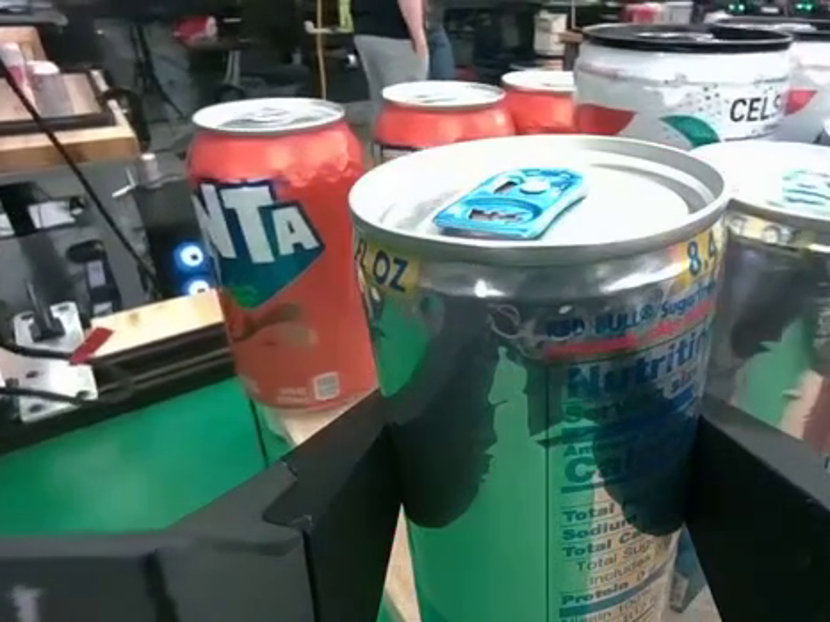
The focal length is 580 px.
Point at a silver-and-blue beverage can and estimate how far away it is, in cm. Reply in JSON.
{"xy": [551, 357], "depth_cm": 6.7}
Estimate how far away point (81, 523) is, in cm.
37.8
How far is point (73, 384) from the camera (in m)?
0.46
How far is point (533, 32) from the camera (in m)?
4.81
